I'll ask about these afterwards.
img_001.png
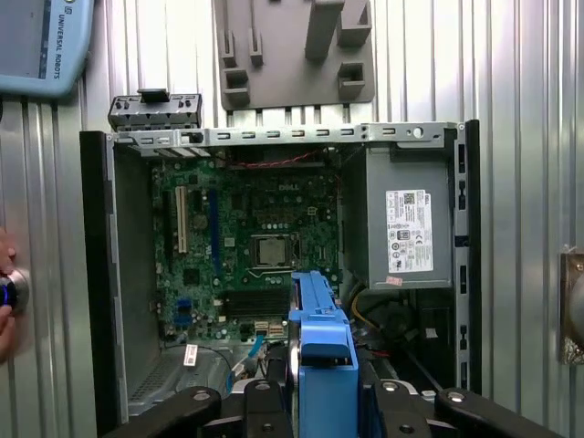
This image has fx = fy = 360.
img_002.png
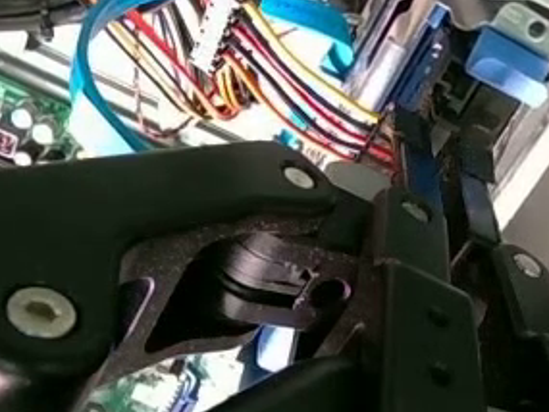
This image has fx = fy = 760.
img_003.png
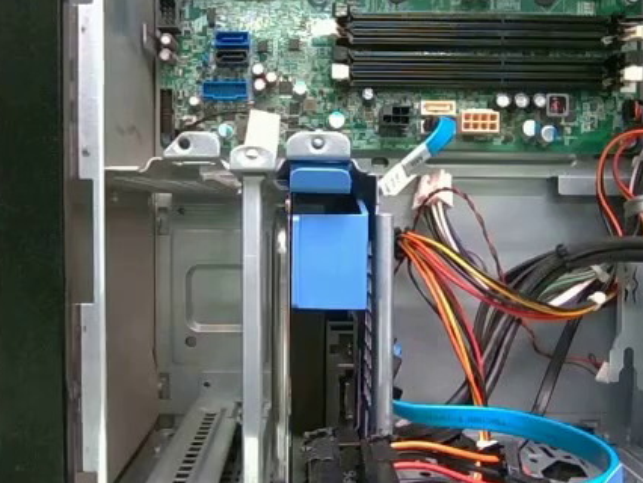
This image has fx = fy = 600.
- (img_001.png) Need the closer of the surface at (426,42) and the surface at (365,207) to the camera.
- The surface at (365,207).
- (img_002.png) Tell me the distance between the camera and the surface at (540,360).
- 95 millimetres.
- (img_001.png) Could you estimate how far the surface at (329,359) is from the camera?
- 133 millimetres.
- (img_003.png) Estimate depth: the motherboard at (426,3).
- 304 millimetres.
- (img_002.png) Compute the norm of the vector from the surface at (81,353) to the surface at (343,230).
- 53 millimetres.
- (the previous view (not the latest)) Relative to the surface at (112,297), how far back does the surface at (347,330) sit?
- 22 millimetres.
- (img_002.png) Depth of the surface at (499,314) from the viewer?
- 111 millimetres.
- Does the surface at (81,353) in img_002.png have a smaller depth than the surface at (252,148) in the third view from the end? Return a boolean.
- True
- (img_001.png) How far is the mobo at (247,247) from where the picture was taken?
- 477 millimetres.
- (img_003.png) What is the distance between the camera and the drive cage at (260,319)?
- 170 millimetres.
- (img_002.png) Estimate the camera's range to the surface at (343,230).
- 115 millimetres.
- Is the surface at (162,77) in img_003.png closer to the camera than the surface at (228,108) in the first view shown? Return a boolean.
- True
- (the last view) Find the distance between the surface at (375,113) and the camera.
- 305 millimetres.
